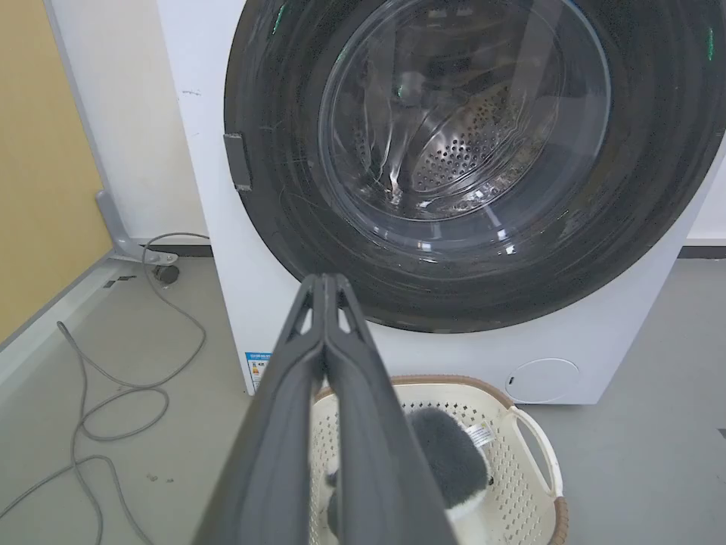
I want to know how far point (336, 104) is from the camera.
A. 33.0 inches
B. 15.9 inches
B.
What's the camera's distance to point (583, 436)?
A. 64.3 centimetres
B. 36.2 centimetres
A.
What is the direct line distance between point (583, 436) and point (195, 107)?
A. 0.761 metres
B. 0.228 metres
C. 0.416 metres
A.
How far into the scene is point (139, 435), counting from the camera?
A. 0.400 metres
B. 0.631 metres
B.
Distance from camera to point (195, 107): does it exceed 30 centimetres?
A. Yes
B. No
A.
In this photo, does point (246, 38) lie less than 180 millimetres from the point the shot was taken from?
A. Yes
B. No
B.
